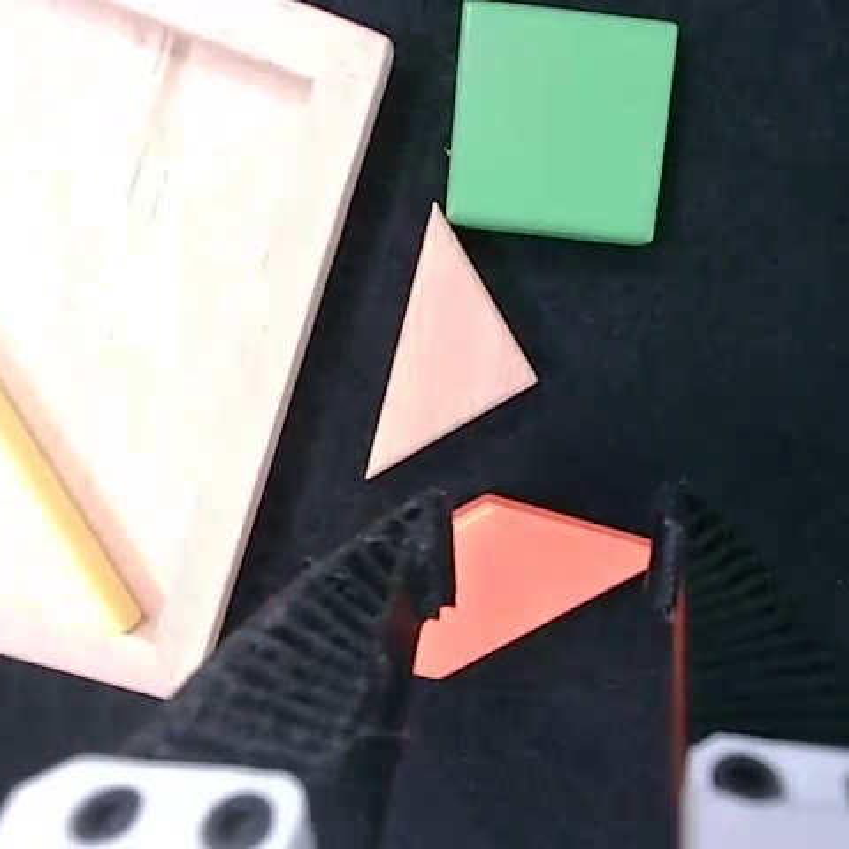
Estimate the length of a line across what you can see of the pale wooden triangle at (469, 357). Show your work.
Actual size ≈ 2.4 cm
Endpoints: (399, 340), (534, 374)
Size in pixels = √((534 − 399)² + (374 − 340)²) = 139 px
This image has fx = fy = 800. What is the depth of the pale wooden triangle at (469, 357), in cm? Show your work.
Depth = focal length × actual size / size in pixels = 800 × 2.4 / 139 = 13.8 cm
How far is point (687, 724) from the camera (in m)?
0.084
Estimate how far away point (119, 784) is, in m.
0.075
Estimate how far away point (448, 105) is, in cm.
14.1
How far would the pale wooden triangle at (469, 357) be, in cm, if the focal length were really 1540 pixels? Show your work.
Depth = focal length × actual size / size in pixels = 1540 × 2.4 / 139 = 26.6 cm
